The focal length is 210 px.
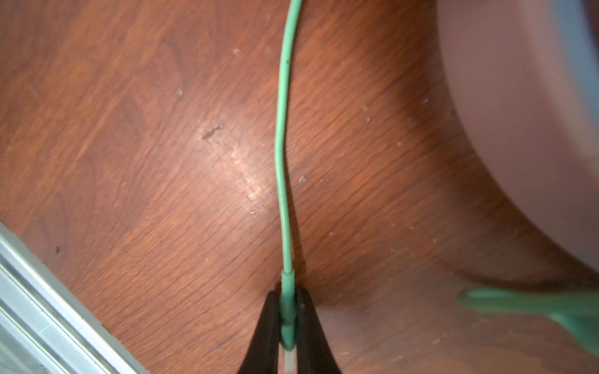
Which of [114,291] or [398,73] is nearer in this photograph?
[398,73]

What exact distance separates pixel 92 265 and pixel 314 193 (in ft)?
0.412

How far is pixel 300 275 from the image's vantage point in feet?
0.307

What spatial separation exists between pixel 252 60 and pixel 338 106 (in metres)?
0.034

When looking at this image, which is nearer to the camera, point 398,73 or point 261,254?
point 398,73

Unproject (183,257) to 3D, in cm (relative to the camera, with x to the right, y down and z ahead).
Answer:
(-5.0, 3.4, 10.2)

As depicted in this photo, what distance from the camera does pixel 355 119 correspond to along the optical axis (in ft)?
0.246

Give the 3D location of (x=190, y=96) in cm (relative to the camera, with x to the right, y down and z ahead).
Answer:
(-3.8, -3.2, 8.3)

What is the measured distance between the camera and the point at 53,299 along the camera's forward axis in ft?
0.410

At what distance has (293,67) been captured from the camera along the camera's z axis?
0.243 ft

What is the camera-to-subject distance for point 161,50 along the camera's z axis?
8.0 centimetres

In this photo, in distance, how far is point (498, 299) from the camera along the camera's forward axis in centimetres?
8.2

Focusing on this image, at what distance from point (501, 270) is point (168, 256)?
141 millimetres

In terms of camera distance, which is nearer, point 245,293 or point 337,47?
point 337,47

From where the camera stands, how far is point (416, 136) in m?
0.073

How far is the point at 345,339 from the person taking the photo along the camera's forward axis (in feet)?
0.323

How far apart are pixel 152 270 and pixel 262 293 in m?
0.058
